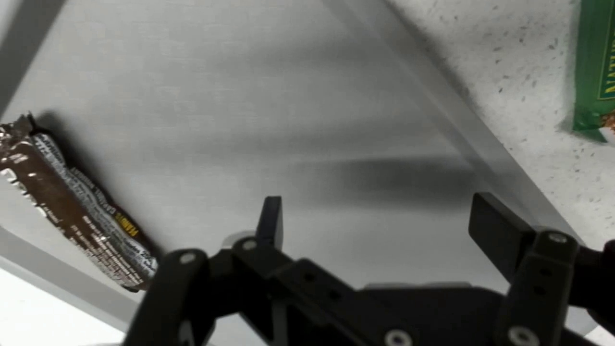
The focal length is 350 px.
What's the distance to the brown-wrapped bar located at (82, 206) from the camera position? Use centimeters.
About 21 centimeters.
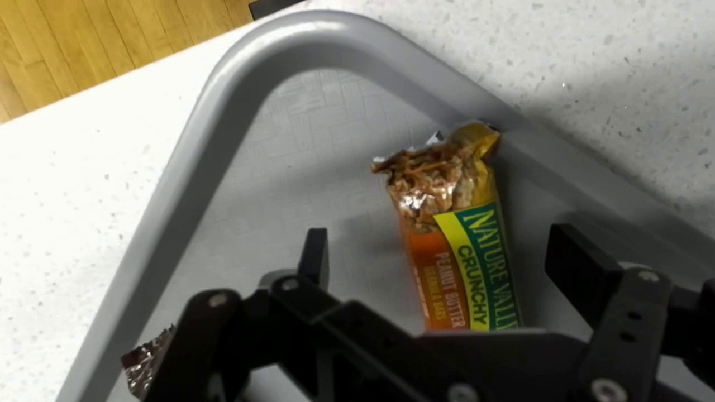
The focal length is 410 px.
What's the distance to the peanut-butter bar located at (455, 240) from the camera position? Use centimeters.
About 16 centimeters.
